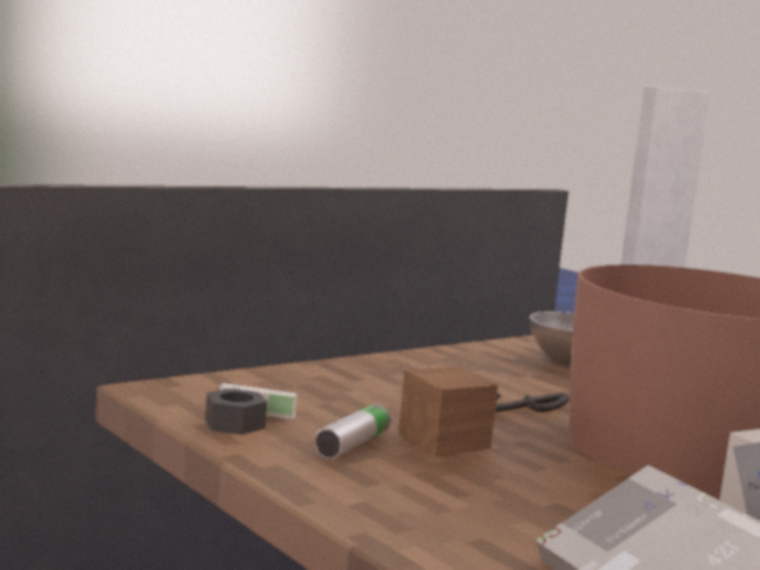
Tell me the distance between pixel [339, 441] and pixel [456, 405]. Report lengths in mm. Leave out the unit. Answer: 86
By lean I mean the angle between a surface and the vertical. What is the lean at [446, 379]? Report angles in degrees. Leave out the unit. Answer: 90
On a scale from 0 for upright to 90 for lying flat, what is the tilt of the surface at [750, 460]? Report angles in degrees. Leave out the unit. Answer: 0
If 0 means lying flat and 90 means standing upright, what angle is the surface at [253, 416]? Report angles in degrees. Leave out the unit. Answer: 90
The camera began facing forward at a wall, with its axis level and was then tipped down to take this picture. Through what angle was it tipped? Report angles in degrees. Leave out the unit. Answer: 11
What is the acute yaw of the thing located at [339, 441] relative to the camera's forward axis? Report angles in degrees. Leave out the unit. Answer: 27
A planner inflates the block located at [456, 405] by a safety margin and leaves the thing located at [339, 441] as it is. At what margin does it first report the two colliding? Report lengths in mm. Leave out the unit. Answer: 8
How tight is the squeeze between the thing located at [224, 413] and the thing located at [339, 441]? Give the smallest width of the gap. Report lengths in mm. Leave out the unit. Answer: 52
